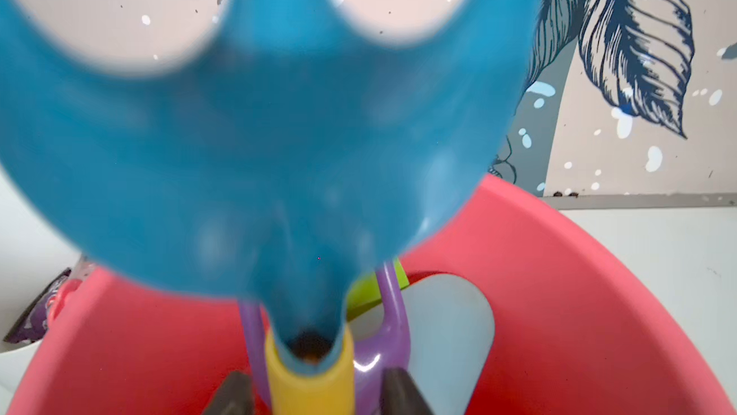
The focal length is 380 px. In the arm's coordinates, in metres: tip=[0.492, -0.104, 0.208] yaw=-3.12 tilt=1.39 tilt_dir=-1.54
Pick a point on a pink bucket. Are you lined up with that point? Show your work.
Pink bucket: at (604, 336)
Spot straight below the gripper: below the picture
Gap right in the picture ≈ 0.096 m
Gap up in the picture ≈ 0.025 m
Picture right, in the arm's axes = (cos(yaw), sin(yaw)) = (cos(-3.12), sin(-3.12)) = (-1.000, -0.022)
Picture up, in the arm's axes = (-sin(yaw), cos(yaw)) = (0.022, -1.000)
Move = gap right × picture right + gap up × picture up = 0.096 × (-1.000, -0.022) + 0.025 × (0.022, -1.000) = (-0.095, -0.027) m
Goal = tip + move = (0.492, -0.104) + (-0.095, -0.027) = (0.397, -0.131) m
Distance to move = √((-0.095)² + (-0.027)²) = 0.099 m
Lined up (within 0.02 m)? 0.099 ≥ 0.02, so no
